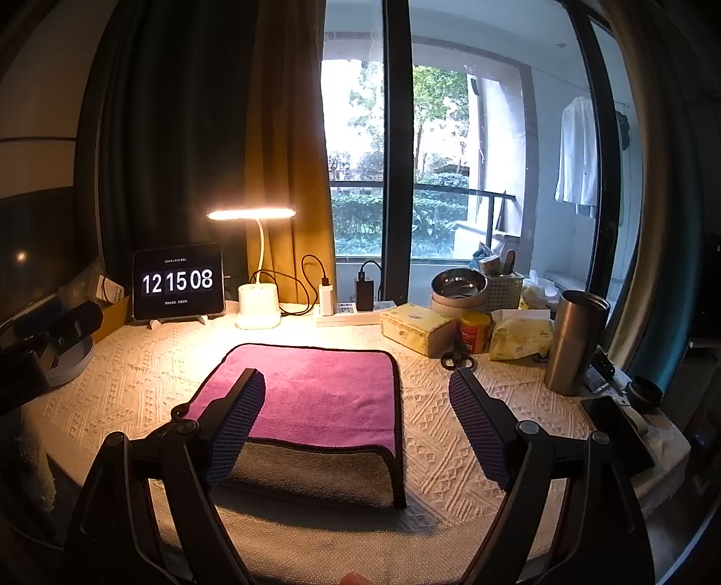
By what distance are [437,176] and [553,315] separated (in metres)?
2.002

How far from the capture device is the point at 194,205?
0.559 m

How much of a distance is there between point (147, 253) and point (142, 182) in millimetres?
200

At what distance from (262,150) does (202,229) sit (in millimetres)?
243

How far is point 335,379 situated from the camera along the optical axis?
1.347ft

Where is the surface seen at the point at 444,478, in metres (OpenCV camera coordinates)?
(0.092, 0.196, 0.237)

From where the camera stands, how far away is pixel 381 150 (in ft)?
2.475

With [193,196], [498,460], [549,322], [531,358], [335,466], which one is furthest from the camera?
[193,196]

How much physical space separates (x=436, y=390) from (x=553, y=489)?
0.755 ft

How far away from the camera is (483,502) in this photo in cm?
19.8

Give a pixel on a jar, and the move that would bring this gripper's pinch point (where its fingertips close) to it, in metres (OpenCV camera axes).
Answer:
(476, 333), offset (0.212, 0.034, 0.335)

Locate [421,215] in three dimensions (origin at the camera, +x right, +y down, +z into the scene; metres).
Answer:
(0.567, -0.695, 2.350)

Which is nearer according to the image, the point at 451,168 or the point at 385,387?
the point at 385,387

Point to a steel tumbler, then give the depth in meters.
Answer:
(575,342), 0.304 meters

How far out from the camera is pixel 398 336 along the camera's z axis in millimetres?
515

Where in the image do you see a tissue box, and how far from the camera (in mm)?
[417,333], 476 mm

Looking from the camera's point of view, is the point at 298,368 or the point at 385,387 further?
the point at 298,368

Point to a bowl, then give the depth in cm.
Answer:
[458, 286], 57.2 cm

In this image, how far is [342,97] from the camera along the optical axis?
0.664 metres

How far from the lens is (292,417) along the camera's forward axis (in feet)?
1.074

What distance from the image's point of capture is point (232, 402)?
86 mm
